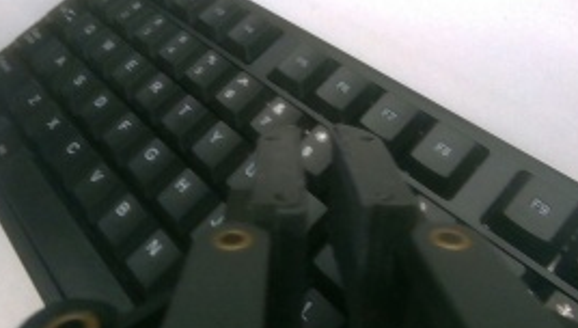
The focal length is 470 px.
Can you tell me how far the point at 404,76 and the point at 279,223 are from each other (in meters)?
0.124

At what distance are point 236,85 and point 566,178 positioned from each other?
0.103 meters

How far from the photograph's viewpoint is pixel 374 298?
0.249ft

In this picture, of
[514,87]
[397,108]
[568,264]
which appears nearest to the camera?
[568,264]

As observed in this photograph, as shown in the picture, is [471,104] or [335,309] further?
[471,104]

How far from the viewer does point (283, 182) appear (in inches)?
2.94

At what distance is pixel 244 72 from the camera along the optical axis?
0.168m

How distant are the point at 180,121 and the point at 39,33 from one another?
0.338 feet

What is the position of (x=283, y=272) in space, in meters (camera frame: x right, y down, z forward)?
(-0.001, 0.016, 0.071)

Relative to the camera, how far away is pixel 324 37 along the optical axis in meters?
0.196

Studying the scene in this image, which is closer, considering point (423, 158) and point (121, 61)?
point (423, 158)

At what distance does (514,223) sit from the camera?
11.9cm

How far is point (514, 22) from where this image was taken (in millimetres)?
177

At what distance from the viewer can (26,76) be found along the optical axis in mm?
197

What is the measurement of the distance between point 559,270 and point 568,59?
0.283ft

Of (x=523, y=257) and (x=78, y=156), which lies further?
(x=78, y=156)

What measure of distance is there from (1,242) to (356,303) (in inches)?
6.30

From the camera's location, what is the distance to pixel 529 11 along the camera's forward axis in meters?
0.178

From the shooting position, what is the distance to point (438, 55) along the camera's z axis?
178 millimetres

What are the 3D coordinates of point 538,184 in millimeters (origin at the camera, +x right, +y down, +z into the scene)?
(64, 5, 122)

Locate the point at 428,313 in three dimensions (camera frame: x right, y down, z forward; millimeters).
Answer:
(19, 20, 66)

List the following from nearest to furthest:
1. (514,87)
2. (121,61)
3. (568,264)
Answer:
(568,264)
(514,87)
(121,61)

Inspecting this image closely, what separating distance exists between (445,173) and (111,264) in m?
0.103
